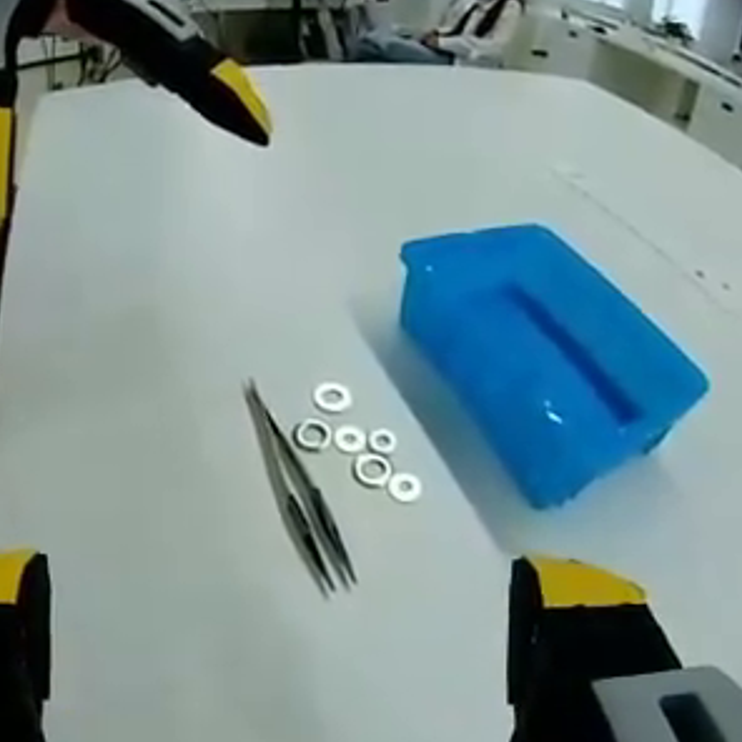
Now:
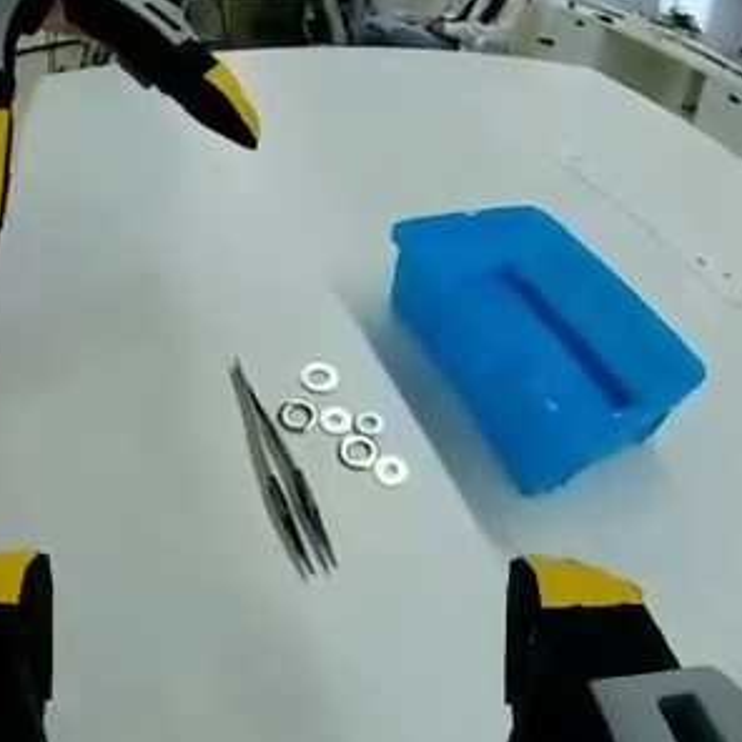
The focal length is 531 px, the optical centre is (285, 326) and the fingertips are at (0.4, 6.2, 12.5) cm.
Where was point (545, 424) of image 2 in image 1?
[553, 439]
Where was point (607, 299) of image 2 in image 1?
[612, 315]
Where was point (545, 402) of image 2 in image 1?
[552, 417]
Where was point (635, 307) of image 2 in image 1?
[638, 322]
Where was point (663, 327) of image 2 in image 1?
[665, 341]
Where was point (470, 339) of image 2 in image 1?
[479, 357]
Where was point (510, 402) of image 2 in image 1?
[519, 418]
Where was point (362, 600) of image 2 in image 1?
[374, 613]
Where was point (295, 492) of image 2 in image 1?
[314, 512]
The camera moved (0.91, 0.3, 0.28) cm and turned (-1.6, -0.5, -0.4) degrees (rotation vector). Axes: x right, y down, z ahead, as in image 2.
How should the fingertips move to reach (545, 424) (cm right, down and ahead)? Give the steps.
Same point in image 1: (553, 439)
Lens distortion: too large to triangulate
Depth ≈ 20.2 cm
Right of the camera ≈ 10.9 cm
Down from the camera ≈ 4.2 cm
Offset = (right, down, depth) − fingertips = (10.9, 4.2, 20.2) − (0.4, 6.2, 12.5) = (10.5, -2.0, 7.7) cm
If I closed now, would that point be between the fingertips? no
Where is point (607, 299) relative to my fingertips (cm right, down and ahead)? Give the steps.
Same point in image 1: (612, 315)
Lens distortion: too large to triangulate
Depth ≈ 27.8 cm
Right of the camera ≈ 19.5 cm
Down from the camera ≈ -1.6 cm
Offset = (right, down, depth) − fingertips = (19.5, -1.6, 27.8) − (0.4, 6.2, 12.5) = (19.1, -7.8, 15.3) cm
If I closed now, would that point be between the fingertips? no
